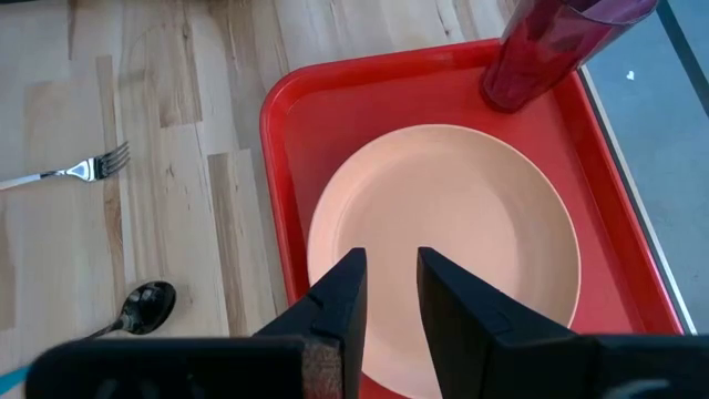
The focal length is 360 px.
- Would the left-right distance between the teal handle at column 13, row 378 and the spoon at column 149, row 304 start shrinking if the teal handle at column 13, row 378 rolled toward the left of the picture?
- no
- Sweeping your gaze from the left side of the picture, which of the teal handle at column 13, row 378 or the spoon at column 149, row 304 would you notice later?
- the spoon
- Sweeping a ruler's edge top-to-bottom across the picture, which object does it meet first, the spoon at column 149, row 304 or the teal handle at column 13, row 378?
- the spoon
